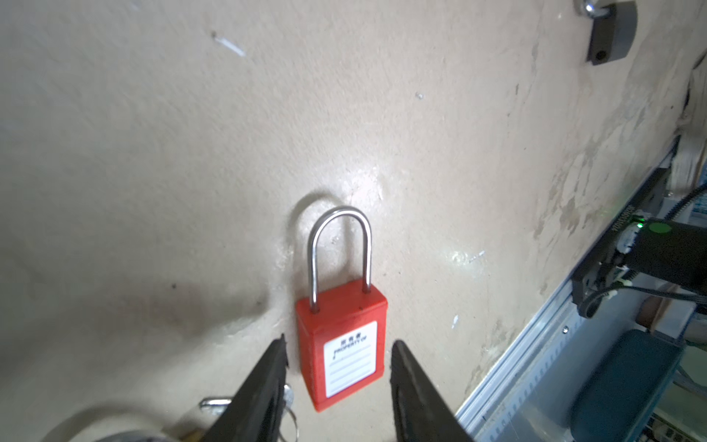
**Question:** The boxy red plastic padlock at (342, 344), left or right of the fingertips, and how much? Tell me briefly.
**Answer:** Just about 0.002 m right.

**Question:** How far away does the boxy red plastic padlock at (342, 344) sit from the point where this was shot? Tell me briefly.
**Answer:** About 0.108 m.

